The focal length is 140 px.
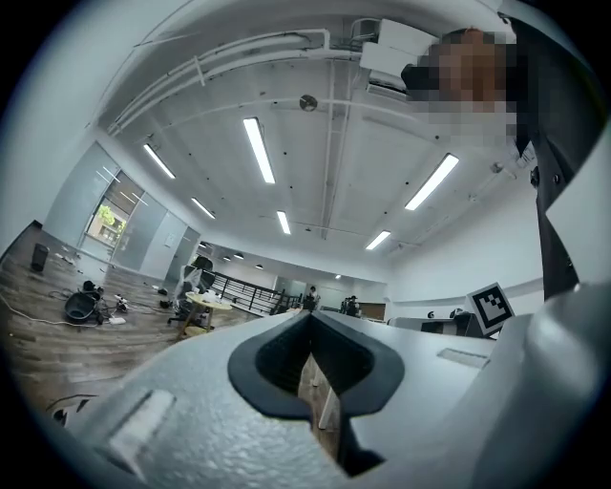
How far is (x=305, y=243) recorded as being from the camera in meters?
5.479

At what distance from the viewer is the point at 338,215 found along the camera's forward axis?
399.2 centimetres

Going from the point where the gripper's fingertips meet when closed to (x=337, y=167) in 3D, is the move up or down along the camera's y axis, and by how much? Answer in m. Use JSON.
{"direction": "up", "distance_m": 1.351}

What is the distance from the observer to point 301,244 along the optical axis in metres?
5.456

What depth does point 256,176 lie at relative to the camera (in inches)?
138.57

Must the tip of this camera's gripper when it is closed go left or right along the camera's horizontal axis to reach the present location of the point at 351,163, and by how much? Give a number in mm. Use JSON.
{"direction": "right", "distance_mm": 813}

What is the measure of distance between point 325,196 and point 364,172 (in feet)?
3.451

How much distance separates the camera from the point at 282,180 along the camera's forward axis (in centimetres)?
347.1

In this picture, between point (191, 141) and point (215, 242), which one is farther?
point (215, 242)

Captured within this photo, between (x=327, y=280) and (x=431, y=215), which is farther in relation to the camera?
(x=327, y=280)

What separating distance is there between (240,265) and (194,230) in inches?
94.48

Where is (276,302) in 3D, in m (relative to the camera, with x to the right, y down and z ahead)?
(-1.273, 2.580, 5.581)

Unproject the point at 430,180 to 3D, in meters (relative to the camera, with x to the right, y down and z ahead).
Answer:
(1.700, -0.814, 1.559)

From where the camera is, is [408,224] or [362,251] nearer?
[408,224]

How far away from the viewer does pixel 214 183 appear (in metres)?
4.208

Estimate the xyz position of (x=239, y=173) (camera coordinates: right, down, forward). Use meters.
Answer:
(-1.875, -1.827, 3.548)

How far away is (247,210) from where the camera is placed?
544.1 cm

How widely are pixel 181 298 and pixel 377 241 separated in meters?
4.187

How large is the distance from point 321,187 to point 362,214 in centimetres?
129.7

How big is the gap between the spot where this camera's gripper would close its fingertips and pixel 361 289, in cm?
693.1

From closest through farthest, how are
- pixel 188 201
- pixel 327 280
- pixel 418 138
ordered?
1. pixel 418 138
2. pixel 188 201
3. pixel 327 280

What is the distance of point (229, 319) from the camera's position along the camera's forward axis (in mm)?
3069

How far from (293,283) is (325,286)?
144.7cm

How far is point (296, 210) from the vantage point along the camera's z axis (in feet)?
15.173

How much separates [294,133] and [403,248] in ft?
14.884

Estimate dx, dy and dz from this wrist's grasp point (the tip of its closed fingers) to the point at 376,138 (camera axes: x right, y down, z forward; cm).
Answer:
(107.0, -163.9, 173.5)

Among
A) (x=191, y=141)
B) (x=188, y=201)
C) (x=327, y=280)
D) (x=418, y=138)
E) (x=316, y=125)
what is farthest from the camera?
(x=327, y=280)
